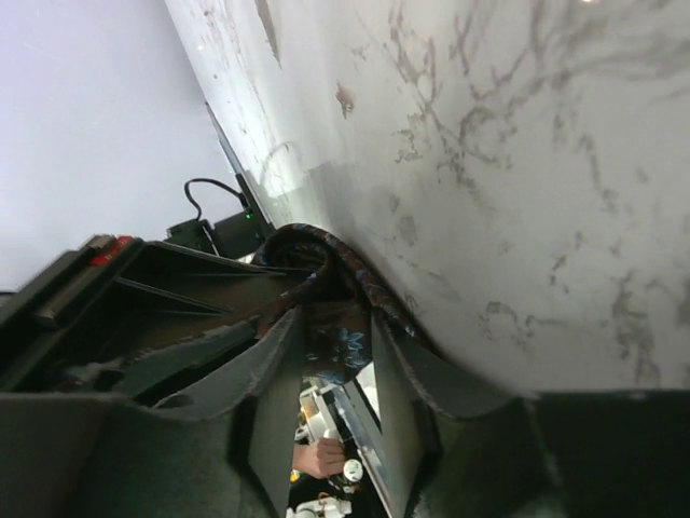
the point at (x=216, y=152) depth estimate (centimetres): 86.1
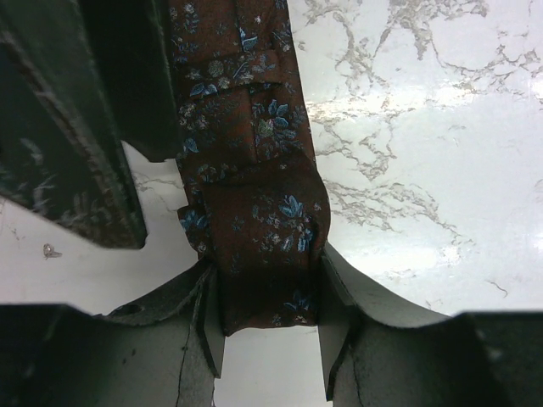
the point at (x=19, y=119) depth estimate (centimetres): 6.2
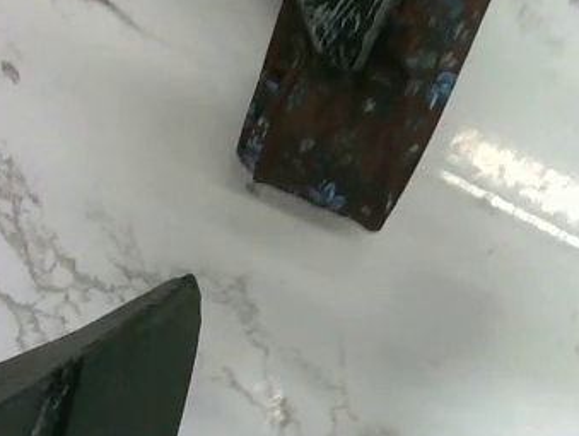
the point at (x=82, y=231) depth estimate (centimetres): 20.9
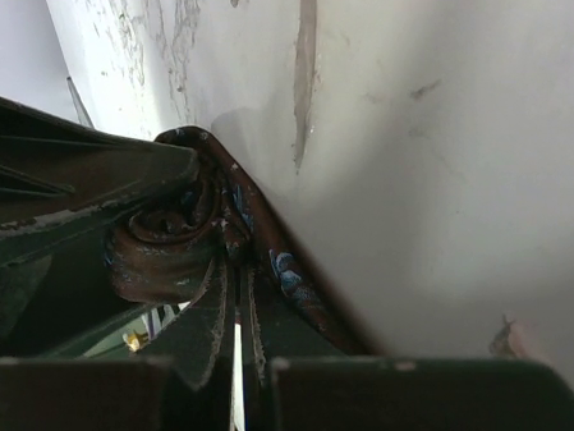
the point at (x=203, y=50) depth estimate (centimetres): 13.5
